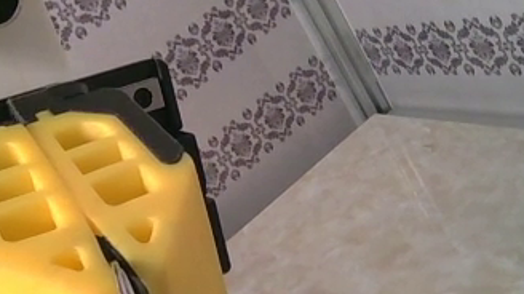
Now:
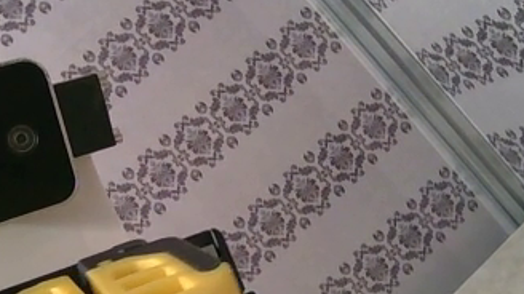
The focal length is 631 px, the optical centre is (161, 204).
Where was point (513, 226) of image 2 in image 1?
[362, 117]
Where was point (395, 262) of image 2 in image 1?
[258, 140]
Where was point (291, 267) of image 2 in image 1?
hidden
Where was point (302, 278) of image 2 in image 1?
hidden
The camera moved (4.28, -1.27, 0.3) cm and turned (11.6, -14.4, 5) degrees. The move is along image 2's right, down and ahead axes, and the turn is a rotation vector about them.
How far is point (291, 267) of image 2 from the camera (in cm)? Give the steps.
Same point in image 1: hidden, so can't triangulate
Estimated depth ≈ 77.7 cm
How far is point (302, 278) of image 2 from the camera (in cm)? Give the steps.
Same point in image 1: hidden, so can't triangulate
Estimated depth ≈ 77.8 cm
